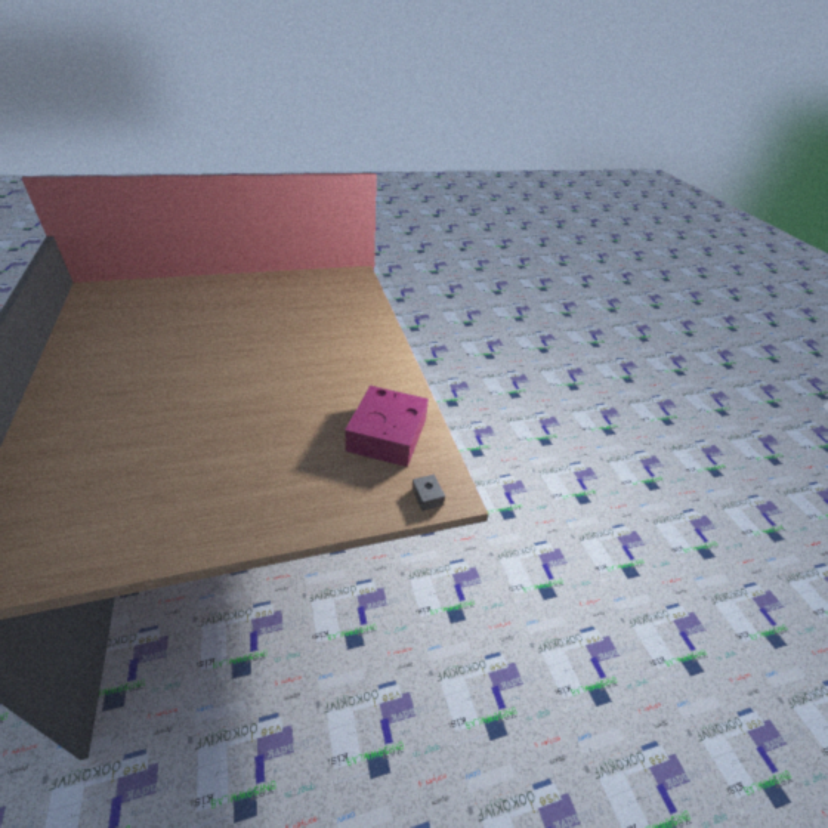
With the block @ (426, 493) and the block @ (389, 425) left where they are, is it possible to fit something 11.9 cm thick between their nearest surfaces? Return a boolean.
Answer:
false
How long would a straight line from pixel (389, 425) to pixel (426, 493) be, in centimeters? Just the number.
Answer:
18.6
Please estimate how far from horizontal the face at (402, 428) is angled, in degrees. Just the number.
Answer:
0
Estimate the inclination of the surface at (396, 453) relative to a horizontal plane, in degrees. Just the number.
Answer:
90
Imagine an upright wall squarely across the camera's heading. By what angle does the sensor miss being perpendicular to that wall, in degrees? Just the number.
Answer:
48
